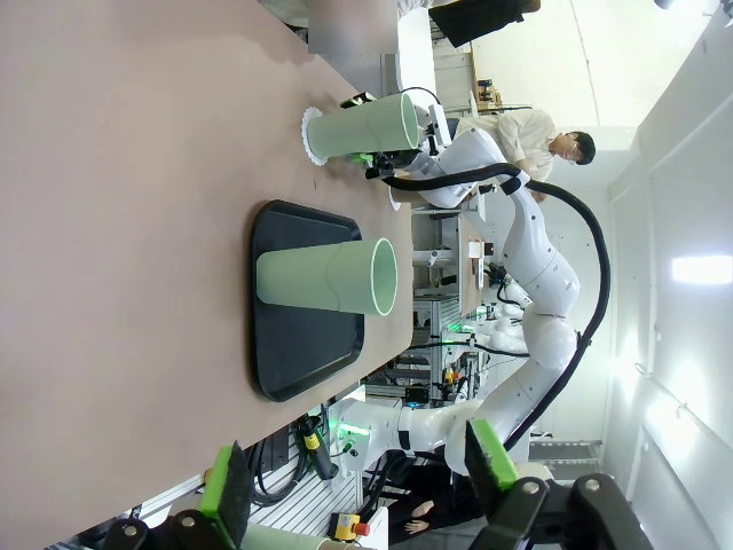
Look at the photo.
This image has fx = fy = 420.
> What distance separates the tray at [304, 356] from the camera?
0.6 meters.
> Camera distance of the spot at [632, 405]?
It's 3.1 meters away.
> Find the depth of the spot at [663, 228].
Its depth is about 2.7 meters.
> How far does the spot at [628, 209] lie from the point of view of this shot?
About 3.3 meters from the camera.
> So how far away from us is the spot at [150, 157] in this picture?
Around 0.3 meters.
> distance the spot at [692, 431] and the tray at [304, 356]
Estimated: 3.0 meters.
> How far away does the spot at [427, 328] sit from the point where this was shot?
About 2.2 meters from the camera.
